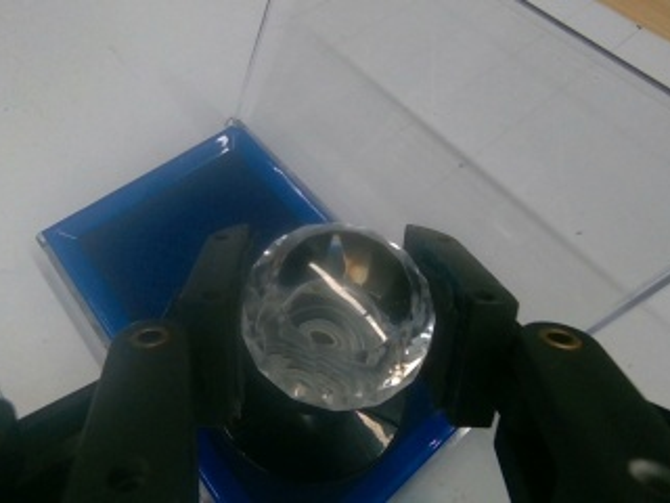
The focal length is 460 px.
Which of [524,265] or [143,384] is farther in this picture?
[524,265]

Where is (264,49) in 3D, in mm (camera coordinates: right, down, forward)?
(-35, -101, 224)

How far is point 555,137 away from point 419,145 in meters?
0.064

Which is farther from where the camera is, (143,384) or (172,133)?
(172,133)

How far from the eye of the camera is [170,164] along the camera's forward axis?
16.6 cm

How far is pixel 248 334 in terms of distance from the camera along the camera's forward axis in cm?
8.2

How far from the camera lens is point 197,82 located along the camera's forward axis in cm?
20.8

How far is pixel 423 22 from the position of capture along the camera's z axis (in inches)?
9.74

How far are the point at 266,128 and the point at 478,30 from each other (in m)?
0.133

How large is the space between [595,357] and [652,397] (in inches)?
4.74

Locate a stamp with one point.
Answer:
(333, 300)

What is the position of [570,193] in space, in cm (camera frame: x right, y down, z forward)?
(9.9, -2.4, 20.2)

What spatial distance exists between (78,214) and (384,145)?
0.127 m

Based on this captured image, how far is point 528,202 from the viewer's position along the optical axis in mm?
197

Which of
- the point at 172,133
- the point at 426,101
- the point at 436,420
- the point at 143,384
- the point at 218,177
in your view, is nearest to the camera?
the point at 143,384

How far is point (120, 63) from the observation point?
208 mm

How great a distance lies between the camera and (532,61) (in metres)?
0.241

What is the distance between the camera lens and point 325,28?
0.237 meters
